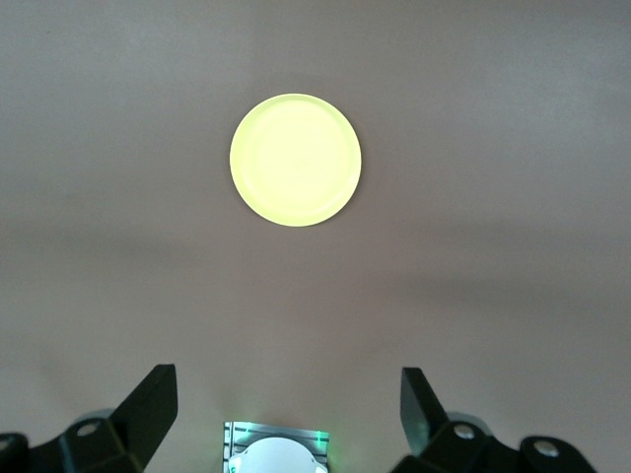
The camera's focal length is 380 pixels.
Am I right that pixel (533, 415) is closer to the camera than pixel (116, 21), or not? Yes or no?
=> No
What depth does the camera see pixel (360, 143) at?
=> Roughly 54.2 centimeters
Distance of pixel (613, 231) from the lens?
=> Roughly 56.3 centimeters
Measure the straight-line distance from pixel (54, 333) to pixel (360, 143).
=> Roughly 60.7 centimeters
